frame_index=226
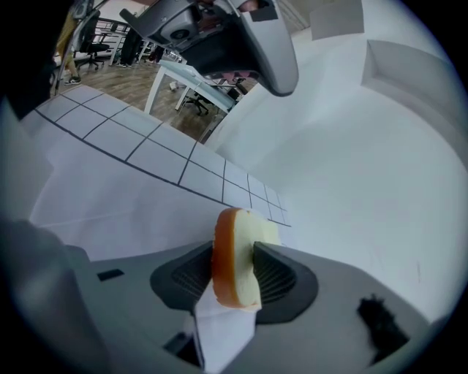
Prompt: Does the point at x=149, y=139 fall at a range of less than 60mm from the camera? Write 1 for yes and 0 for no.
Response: 0

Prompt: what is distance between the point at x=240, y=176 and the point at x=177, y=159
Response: 139mm.

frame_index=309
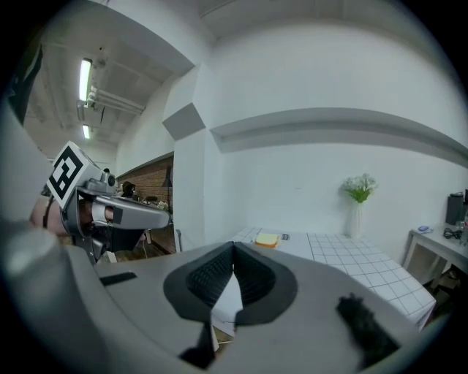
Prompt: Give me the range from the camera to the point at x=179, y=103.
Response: 666mm.

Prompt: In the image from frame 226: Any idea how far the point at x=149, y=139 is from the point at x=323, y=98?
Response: 543mm.

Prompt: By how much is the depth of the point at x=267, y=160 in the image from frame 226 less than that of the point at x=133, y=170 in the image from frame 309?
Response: 1316mm.

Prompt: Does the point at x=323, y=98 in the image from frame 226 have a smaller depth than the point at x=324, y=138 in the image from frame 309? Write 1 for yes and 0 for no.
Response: 1

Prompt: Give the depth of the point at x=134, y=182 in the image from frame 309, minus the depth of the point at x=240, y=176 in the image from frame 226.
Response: 1653mm.

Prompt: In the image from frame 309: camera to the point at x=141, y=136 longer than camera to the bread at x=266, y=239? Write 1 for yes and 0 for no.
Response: 1

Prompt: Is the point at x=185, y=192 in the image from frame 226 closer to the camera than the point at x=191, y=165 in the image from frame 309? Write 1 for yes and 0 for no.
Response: 1

